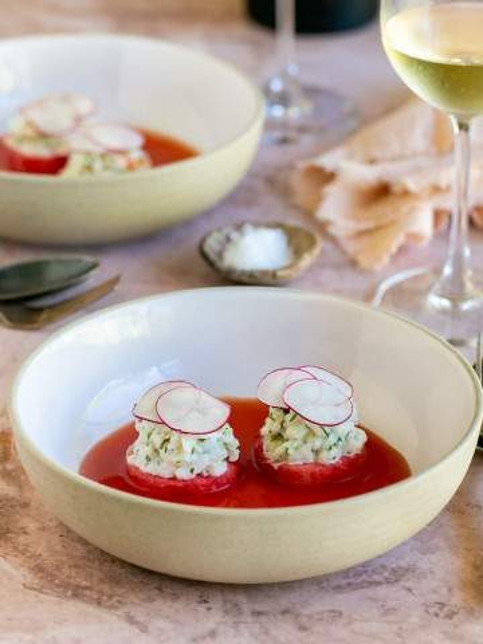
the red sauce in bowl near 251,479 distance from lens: 89.4 cm.
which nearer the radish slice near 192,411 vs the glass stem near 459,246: The radish slice.
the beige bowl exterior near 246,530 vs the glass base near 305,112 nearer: The beige bowl exterior.
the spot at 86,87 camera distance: 133.1 cm.
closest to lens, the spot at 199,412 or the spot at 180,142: The spot at 199,412.
